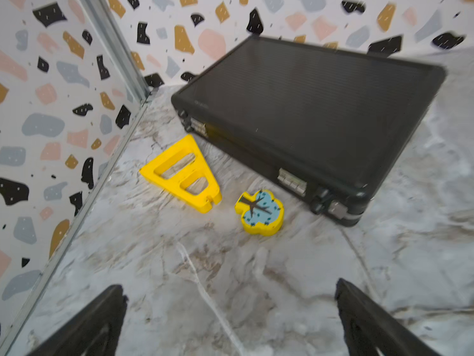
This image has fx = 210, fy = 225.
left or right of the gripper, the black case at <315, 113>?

That's right.

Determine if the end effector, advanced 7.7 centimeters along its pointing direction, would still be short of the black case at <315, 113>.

Yes

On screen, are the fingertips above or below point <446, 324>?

The fingertips appear above point <446, 324> in the photo.

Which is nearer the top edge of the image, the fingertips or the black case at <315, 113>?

The black case at <315, 113> is closer to the top edge than the fingertips.

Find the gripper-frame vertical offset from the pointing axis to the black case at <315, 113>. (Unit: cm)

You need 3.2 centimeters up.

